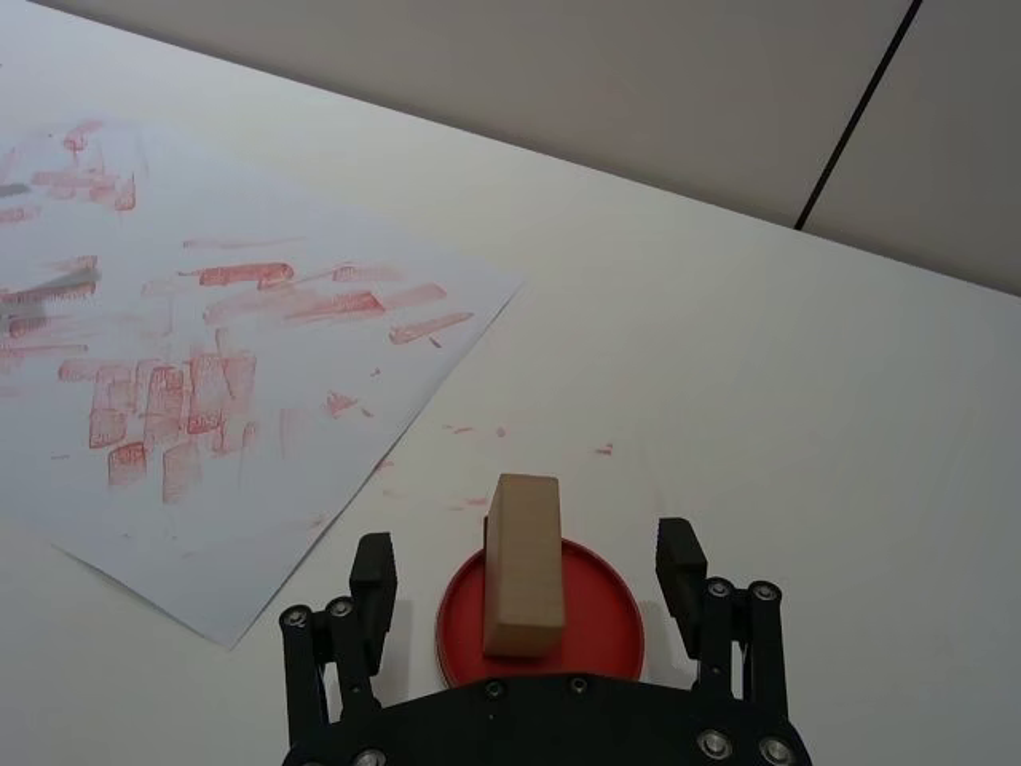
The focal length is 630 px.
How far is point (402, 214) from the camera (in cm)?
35.6
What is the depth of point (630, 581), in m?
0.222
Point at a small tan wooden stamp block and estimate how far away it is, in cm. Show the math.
Location: (524, 562)
Endpoints: (524, 474), (524, 658)
Size in the image = 658 − 474 = 184 px
Real size ≈ 5.3 cm
Depth = focal length × real size / size in the image = 630 × 5.3 / 184 = 18.1 cm
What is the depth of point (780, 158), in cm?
37.9
